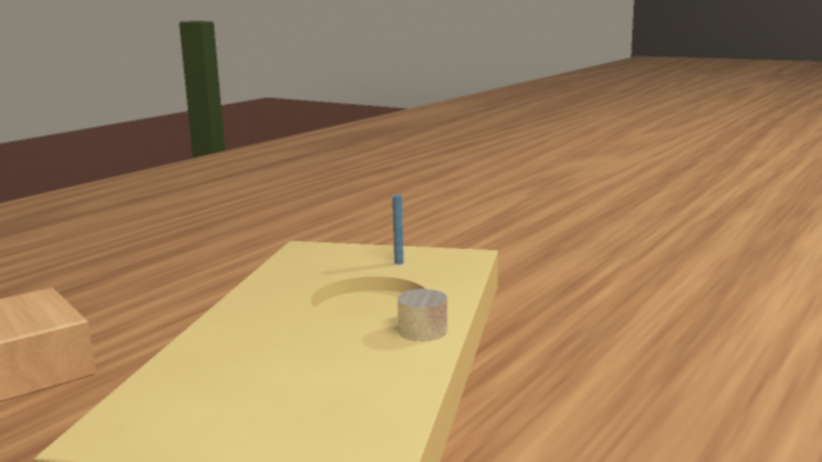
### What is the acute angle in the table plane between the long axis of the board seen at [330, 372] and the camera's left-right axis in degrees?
78

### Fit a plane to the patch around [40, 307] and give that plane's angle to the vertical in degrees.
90

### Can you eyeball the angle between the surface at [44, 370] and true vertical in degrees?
0

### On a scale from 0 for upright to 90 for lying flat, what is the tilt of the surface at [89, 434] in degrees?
90

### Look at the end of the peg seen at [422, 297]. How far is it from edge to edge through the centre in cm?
1.9

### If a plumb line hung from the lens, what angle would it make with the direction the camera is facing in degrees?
73

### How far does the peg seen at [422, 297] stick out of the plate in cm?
1.4

